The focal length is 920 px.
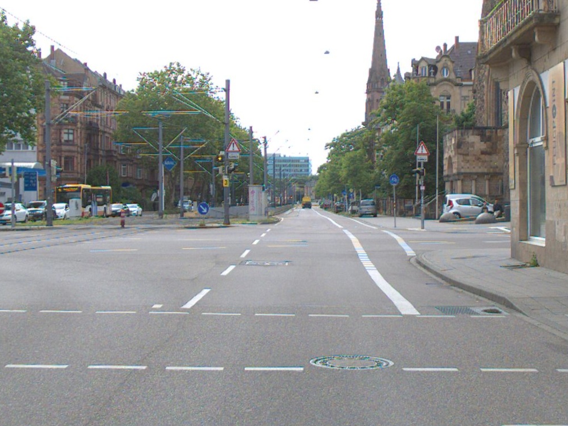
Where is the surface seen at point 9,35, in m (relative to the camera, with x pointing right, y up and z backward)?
(-22.30, 13.78, -75.87)

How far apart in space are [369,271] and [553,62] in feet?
19.7

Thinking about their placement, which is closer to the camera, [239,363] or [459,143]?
[239,363]

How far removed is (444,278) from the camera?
1929cm

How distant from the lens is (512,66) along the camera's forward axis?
2140 cm

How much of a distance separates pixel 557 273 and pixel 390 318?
21.5 ft

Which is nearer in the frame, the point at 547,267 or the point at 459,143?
the point at 547,267

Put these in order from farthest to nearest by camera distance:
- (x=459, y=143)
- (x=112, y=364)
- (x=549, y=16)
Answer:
(x=459, y=143)
(x=549, y=16)
(x=112, y=364)

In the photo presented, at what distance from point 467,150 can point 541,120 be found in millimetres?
52705

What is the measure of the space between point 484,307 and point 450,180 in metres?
64.9

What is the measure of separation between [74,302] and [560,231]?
30.6 ft

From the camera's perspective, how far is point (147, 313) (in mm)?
12135

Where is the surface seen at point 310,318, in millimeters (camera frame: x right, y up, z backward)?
(346, -1275, -11774)

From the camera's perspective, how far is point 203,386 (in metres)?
7.46

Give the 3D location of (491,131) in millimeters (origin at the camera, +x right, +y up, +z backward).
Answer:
(16249, 6046, -71478)

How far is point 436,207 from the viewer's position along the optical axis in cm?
6975

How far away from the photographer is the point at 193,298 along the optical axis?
1415cm

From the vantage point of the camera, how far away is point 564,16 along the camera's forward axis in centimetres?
1705

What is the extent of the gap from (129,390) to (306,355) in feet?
6.90

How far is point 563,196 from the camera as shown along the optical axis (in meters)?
17.4

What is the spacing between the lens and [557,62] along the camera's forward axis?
17639 millimetres

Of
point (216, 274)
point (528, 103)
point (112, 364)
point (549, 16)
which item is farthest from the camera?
point (528, 103)

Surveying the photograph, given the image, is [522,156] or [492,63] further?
[492,63]
